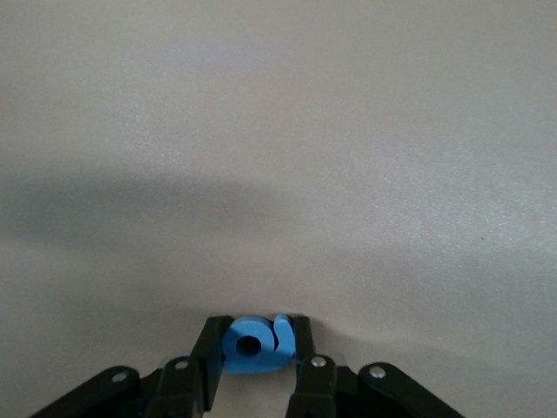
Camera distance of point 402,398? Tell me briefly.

The depth is 9.5 cm.

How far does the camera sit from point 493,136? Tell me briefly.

About 15.4 cm from the camera.

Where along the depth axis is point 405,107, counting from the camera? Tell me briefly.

I'd estimate 15.5 cm.

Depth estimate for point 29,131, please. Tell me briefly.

That's 16.2 cm.

